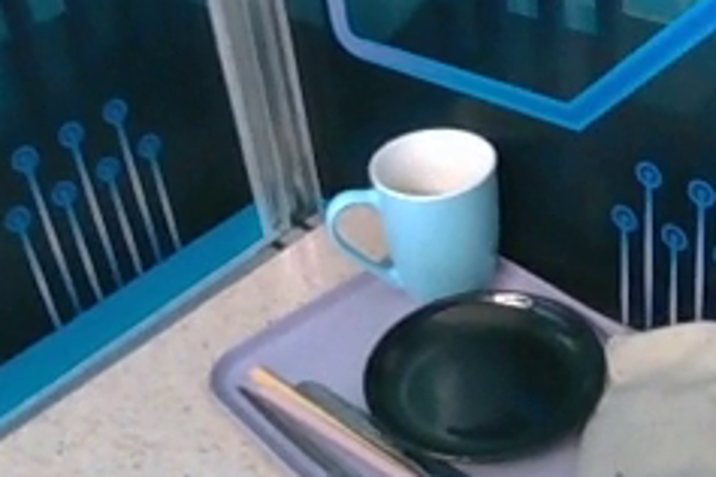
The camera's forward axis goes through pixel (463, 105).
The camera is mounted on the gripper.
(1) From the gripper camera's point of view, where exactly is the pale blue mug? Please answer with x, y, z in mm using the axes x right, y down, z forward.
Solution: (-25, 67, 759)
